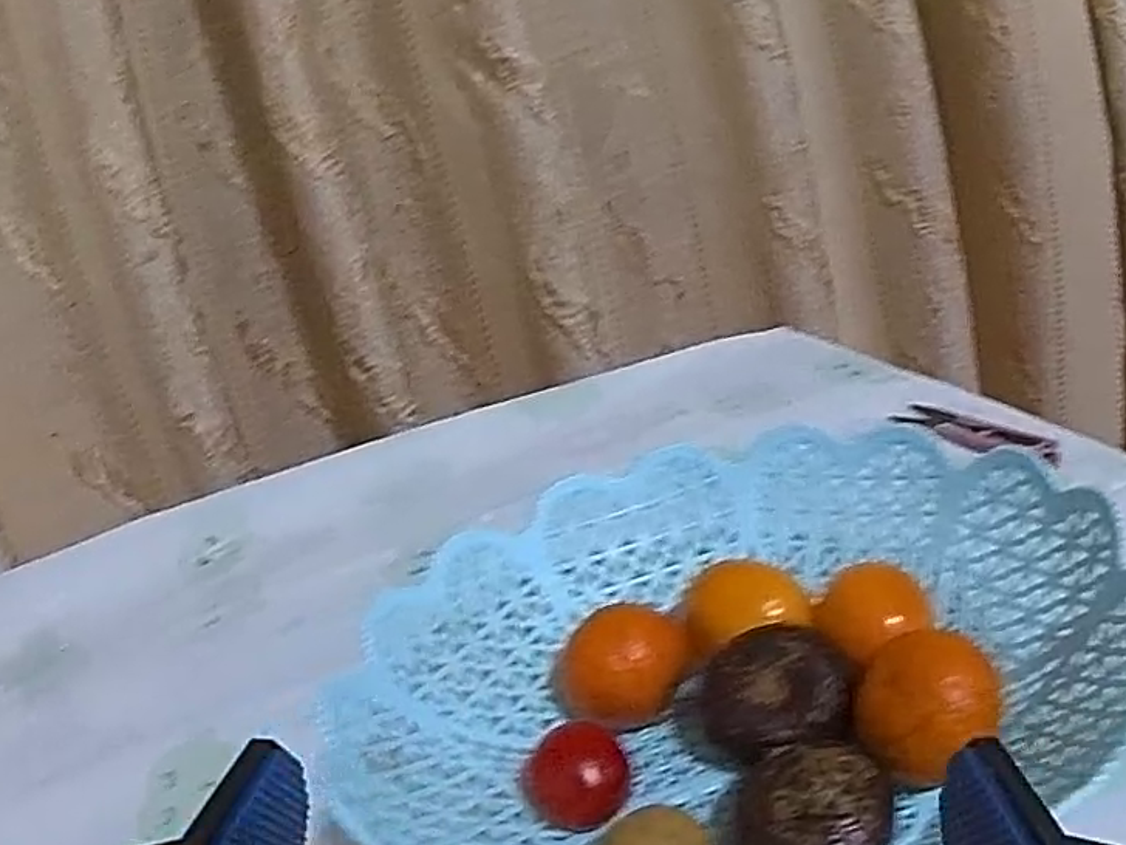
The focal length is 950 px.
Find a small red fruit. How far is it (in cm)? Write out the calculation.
Position in the image: (577, 776)
Edge pixels: (546, 816), (612, 734)
Apparent size = sqrt((612 - 546)^2 + (816 - 734)^2) = 105 px
Actual size ≈ 2.8 cm
Distance = focal length * actual size / apparent size = 950 * 2.8 / 105 = 25.3 cm
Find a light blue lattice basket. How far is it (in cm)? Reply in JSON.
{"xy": [432, 734], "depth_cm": 26.1}
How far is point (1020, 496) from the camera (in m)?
0.267
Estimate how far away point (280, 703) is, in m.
0.347
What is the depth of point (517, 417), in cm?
56.4
